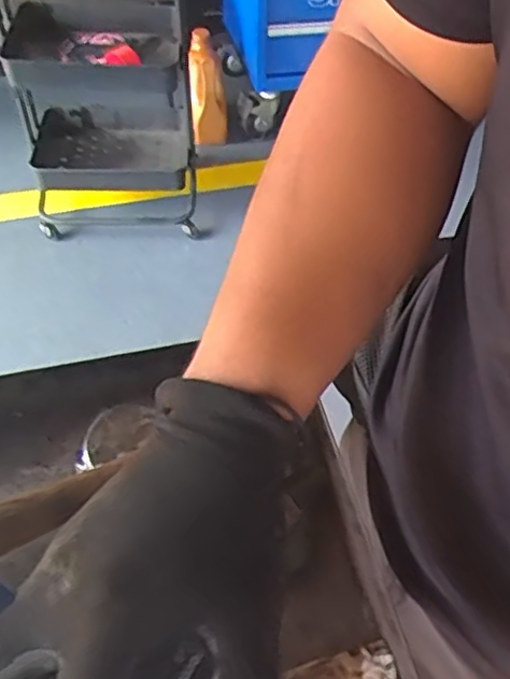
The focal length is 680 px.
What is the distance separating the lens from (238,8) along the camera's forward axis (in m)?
1.97

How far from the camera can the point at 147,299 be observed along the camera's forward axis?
187.8 cm

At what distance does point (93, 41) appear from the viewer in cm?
162.4

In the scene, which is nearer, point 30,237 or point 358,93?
point 358,93

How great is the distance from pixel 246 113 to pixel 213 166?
7.87 inches

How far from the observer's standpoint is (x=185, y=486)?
0.893 ft

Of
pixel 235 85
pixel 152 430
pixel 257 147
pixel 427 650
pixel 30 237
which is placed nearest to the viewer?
pixel 427 650

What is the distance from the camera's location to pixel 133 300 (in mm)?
1869

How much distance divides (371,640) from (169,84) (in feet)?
4.32

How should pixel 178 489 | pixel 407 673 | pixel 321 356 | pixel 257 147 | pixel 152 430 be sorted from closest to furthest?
pixel 178 489 → pixel 321 356 → pixel 407 673 → pixel 152 430 → pixel 257 147

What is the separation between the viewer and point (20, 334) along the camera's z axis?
181.7 centimetres

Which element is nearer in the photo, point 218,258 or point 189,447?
point 189,447

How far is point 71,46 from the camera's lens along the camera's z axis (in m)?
1.61

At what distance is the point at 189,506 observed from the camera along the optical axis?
0.889ft

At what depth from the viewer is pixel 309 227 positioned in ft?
1.05

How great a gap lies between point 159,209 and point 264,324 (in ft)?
5.21

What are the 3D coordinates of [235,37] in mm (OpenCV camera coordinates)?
(-58, -933, 2089)

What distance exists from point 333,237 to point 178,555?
0.15 metres

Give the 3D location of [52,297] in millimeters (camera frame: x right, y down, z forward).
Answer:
(-511, -109, 1803)

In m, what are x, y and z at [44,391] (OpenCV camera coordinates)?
(-0.163, 0.040, 0.558)

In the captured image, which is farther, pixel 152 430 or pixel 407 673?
pixel 152 430

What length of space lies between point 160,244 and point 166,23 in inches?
21.43

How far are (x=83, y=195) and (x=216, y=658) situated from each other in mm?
1651
